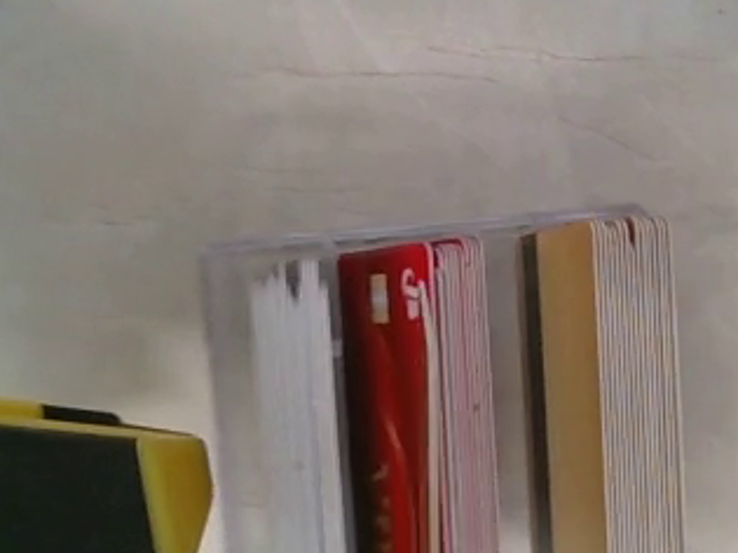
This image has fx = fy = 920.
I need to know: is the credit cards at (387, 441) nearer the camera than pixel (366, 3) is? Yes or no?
yes
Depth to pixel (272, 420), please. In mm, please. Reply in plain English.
Roughly 196 mm.
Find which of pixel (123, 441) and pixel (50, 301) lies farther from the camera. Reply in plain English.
It would be pixel (50, 301).
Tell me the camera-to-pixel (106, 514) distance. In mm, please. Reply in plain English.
Pixel (106, 514) sits about 167 mm away.
